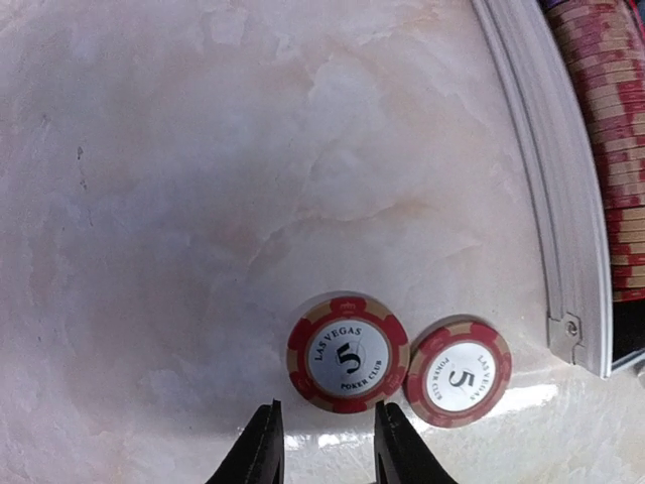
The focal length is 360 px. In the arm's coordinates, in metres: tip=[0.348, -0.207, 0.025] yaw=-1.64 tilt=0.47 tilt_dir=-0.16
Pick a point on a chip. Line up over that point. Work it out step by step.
Chip: at (348, 352)
Spot straight below the gripper: (325, 396)
Gap right in the image ≈ 0.008 m
Gap up in the image ≈ 0.016 m
Image right, in the arm's axes = (cos(yaw), sin(yaw)) = (cos(-1.64), sin(-1.64)) = (-0.069, -0.998)
Image up, in the arm's axes = (-sin(yaw), cos(yaw)) = (0.998, -0.069)
Move = gap right × image right + gap up × image up = 0.008 × (-0.069, -0.998) + 0.016 × (0.998, -0.069) = (0.015, -0.009) m
New position = tip + move = (0.348, -0.207) + (0.015, -0.009) = (0.363, -0.216) m
Length of the move = √(0.015² + (-0.009)²) = 0.017 m
Lined up before the move (within 0.02 m)? 0.017 < 0.02, so yes
